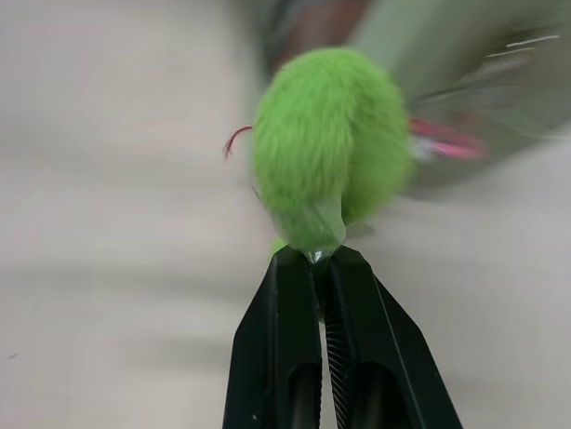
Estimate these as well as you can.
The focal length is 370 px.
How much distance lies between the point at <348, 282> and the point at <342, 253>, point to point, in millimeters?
Estimated: 8 mm.
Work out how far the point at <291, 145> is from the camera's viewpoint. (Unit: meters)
The point at <291, 145> sits about 0.068 m away.
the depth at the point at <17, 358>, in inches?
Depth: 5.4 in.
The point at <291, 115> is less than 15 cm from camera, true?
yes
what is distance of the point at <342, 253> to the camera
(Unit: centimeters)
7.8 cm.
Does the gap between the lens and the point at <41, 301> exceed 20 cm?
no
